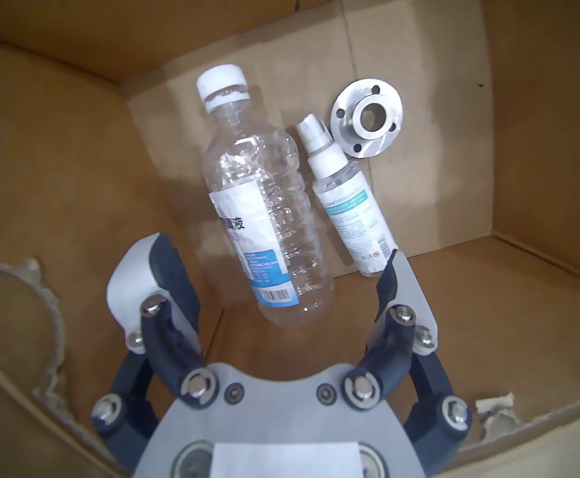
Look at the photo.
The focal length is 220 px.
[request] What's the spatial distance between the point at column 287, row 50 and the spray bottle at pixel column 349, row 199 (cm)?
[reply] 12.0 cm.
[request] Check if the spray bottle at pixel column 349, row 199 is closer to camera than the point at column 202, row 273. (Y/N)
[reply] Y.
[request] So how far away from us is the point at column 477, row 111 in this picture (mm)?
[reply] 168 mm.
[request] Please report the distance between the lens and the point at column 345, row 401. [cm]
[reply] 5.7 cm.
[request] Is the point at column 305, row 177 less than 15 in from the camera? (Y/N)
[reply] Y.
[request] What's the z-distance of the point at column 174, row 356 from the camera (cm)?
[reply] 6.6 cm.
